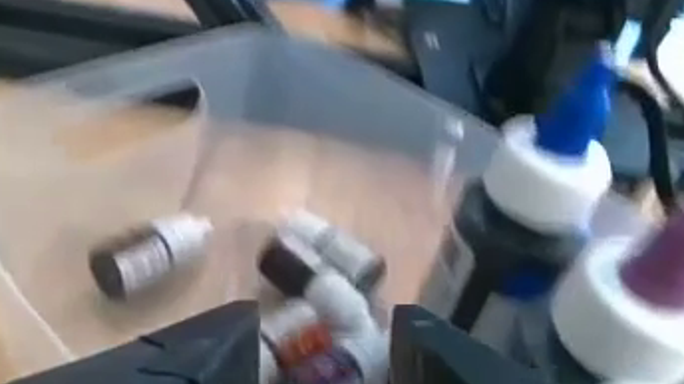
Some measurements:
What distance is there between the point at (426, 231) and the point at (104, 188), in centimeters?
14.4 cm
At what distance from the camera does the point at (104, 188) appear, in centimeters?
27.3 cm
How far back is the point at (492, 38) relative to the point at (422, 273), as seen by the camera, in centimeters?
16.8 cm
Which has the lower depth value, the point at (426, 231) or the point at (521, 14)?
The point at (426, 231)
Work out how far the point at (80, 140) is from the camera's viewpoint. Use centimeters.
29.7 cm
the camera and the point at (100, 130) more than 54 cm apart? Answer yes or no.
No
